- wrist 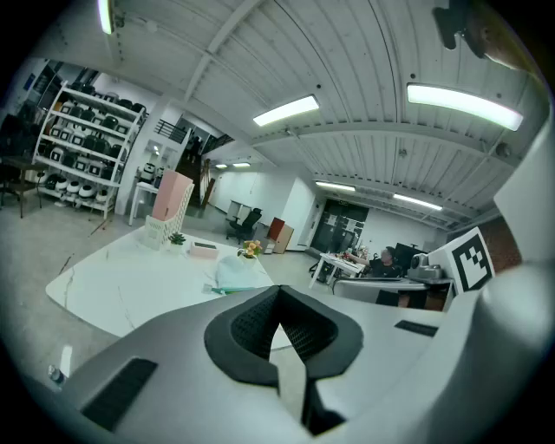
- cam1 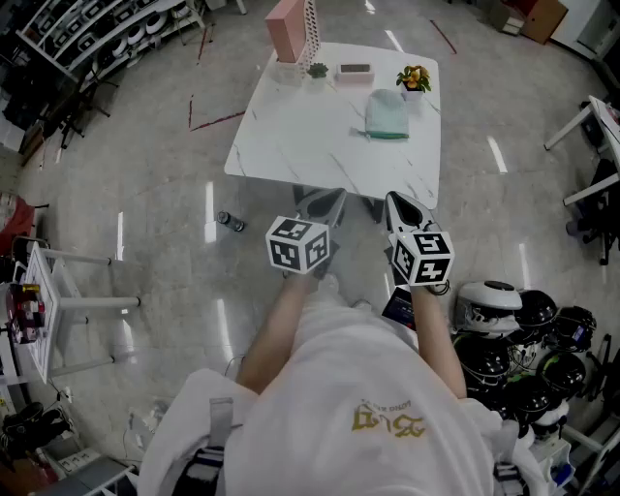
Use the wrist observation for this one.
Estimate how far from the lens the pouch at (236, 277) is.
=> 0.48 metres
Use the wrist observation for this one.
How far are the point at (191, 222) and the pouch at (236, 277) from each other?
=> 3.42 metres
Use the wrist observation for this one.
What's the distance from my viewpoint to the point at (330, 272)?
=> 2.87 metres
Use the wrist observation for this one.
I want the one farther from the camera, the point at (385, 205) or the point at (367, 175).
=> the point at (385, 205)
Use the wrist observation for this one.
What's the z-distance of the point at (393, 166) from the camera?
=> 2.11 metres
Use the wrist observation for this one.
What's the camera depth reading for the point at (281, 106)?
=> 1.46 metres
